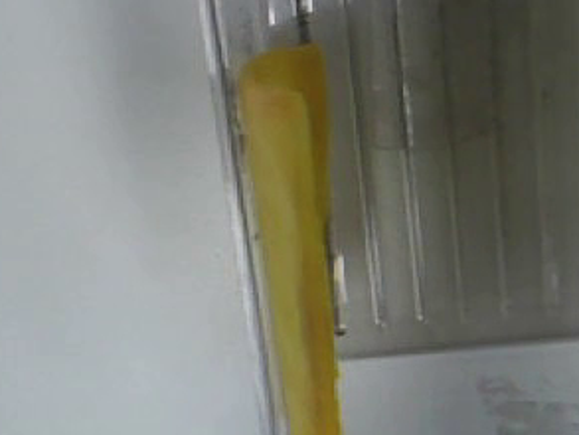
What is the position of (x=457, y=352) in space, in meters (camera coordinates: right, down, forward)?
(0.044, 0.036, 0.255)

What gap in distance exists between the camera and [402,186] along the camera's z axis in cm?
24.3

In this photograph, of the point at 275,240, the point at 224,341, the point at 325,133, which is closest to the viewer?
the point at 275,240

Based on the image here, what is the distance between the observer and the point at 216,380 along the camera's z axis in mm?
261

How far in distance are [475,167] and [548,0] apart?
4.3 cm

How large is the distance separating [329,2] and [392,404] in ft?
0.35

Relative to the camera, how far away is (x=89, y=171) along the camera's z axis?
9.70 inches

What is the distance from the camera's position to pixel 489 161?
24.1 centimetres

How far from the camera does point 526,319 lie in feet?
0.82

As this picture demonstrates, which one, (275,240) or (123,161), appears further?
(123,161)

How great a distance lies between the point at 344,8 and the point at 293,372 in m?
0.10

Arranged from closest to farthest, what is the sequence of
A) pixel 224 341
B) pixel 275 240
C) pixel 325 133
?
pixel 275 240
pixel 325 133
pixel 224 341

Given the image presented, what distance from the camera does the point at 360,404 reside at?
26.0cm

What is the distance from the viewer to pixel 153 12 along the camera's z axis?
23.5 cm

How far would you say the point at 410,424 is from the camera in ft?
0.86

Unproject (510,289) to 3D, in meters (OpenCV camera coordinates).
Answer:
(0.057, 0.019, 0.249)

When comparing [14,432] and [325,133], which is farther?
[14,432]

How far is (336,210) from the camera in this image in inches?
9.70

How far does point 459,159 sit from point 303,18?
5.1cm

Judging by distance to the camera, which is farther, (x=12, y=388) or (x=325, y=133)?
(x=12, y=388)

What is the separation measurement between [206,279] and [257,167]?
0.268 ft

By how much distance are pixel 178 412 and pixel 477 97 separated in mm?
115

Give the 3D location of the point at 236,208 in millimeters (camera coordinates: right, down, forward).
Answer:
(-14, -2, 247)
